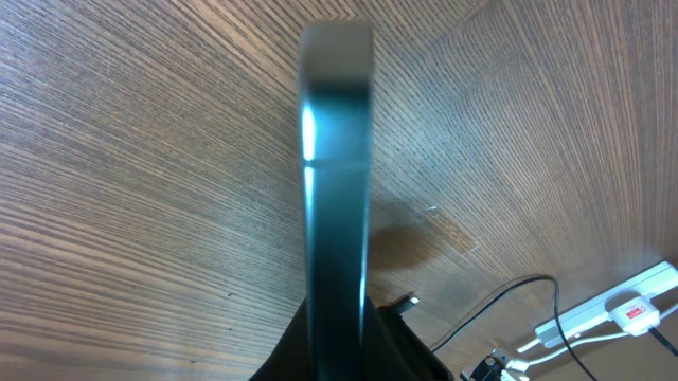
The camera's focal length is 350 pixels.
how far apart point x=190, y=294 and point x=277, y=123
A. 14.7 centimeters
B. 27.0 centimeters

A.

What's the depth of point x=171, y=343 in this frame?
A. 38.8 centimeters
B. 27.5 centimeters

B.

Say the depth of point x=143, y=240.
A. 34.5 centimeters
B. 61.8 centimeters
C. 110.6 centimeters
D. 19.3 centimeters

D.

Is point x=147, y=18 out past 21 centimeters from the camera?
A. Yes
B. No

B.

